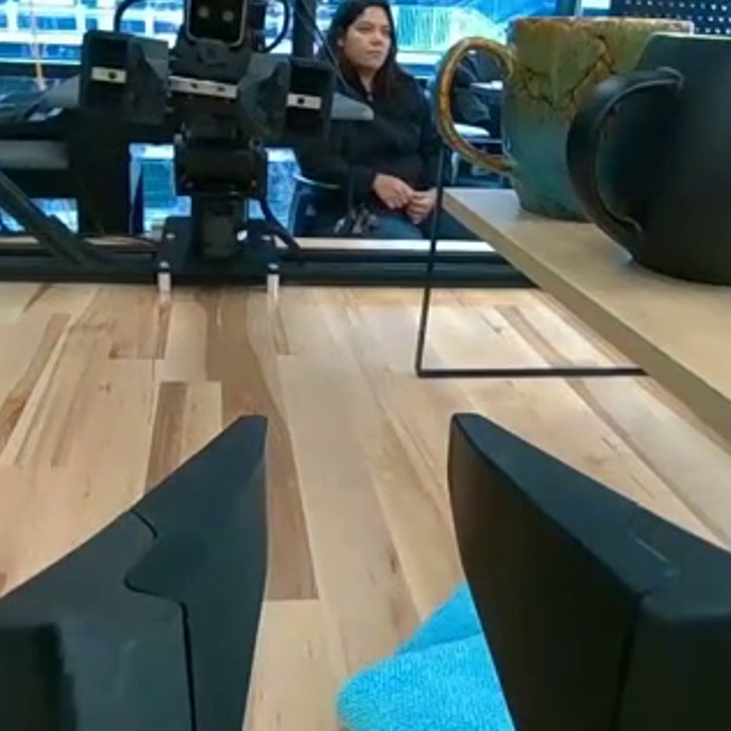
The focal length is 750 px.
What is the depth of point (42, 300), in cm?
70.5
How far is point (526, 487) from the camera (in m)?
0.08
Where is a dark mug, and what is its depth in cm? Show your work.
Pixel: (727, 100)
Edge pixels: (706, 283), (724, 37)
Apparent size = √((724 − 706)² + (283 − 37)²) = 247 px
Actual size ≈ 10.7 cm
Distance from the camera = focal length × actual size / apparent size = 750 × 10.7 / 247 = 32.5 cm
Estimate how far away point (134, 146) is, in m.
1.09
